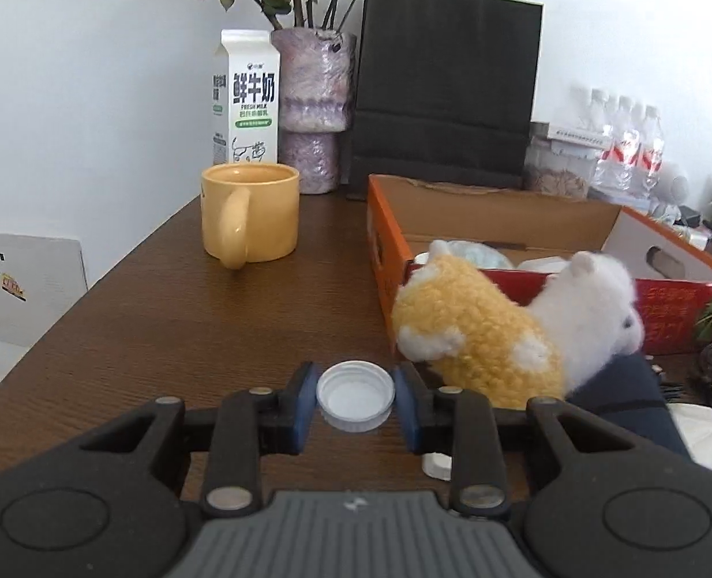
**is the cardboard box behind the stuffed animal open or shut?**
open at the top

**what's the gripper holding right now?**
a round white cap

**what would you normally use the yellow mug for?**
it's for drinking things like coffee, tea or water.

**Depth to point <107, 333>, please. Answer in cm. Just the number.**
27.0

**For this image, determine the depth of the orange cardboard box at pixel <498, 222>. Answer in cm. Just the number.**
46.7

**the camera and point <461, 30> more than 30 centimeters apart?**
Yes.

